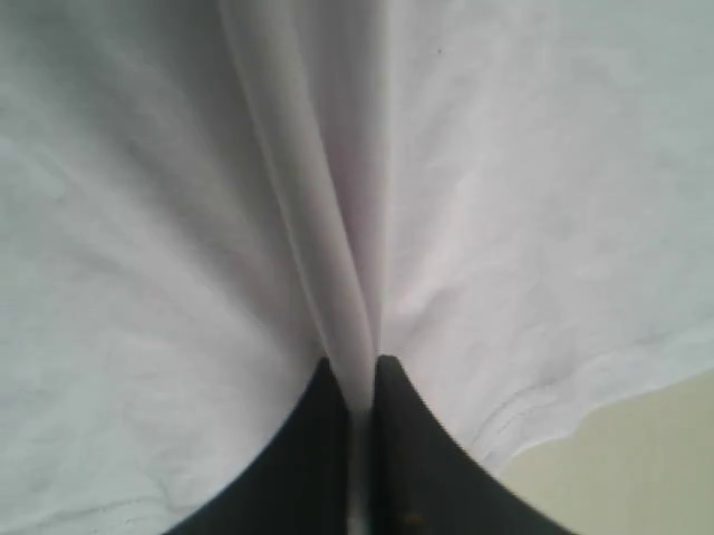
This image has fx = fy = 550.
How far off is the spot at (x=527, y=108) from whoever took this picture? A rough figure will do. Spell it out.
Fifteen centimetres.
distance camera the spot at (x=579, y=114)
A rough figure will do. Spell it out.
Fifteen centimetres.
What is the depth value of the spot at (x=562, y=437)? A rough figure will do. Spell it out.
Nineteen centimetres.
